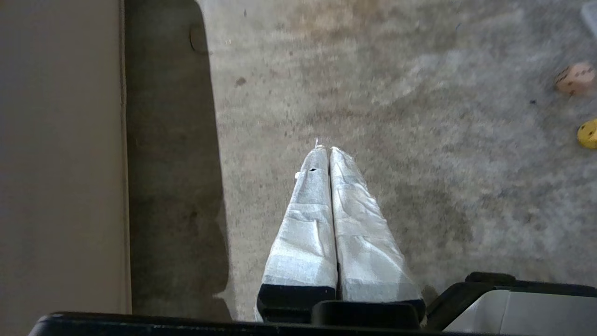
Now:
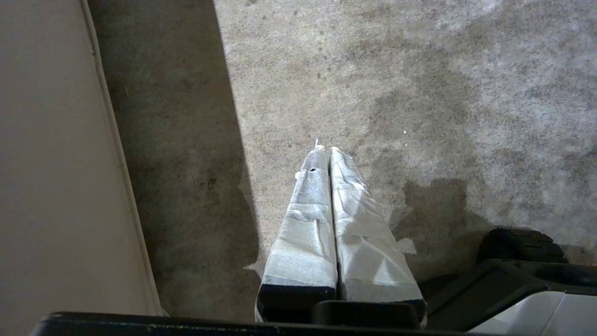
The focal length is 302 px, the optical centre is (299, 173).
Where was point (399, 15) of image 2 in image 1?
[344, 95]
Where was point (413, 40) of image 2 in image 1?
[355, 111]
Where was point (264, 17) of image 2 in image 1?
[247, 94]
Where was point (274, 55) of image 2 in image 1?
[252, 119]
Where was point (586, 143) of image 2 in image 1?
[495, 187]
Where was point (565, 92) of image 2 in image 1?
[471, 148]
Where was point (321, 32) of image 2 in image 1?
[288, 105]
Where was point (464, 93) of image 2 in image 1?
[396, 148]
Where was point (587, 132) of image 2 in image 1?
[494, 178]
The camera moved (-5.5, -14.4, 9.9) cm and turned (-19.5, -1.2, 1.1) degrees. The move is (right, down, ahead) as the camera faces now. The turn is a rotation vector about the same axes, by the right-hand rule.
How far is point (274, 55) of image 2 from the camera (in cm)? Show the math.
Match in image 1: (252, 119)
Lens distortion: small
Without the rotation = (252, 119) rotated by (19.5, 1.2, -1.1) degrees = (251, 3)
Parallax in y = 3 - 55 = -52 px
Pixels from centre = 3 - 173 = -170 px
Depth = (focal length × move down - pixels from centre × move ahead) / parallax = (302 × (-14.4) - (-170) × 9.9) / (-52) = (-4348.8 - (-1683)) / (-52) = -2665.8 / (-52) = 51.3 cm
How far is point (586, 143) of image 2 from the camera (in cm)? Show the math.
Match in image 1: (495, 187)
Lens distortion: small
Without the rotation = (495, 187) rotated by (19.5, 1.2, -1.1) degrees = (513, 77)
Parallax in x = 513 - 586 = -73 px
Pixels from centre = 513 - 299 = 214 px
Depth = (focal length × move right - pixels from centre × move ahead) / parallax = (302 × (-5.5) - 214 × 9.9) / (-73) = (-1661 - 2118.6) / (-73) = -3779.6 / (-73) = 51.8 cm
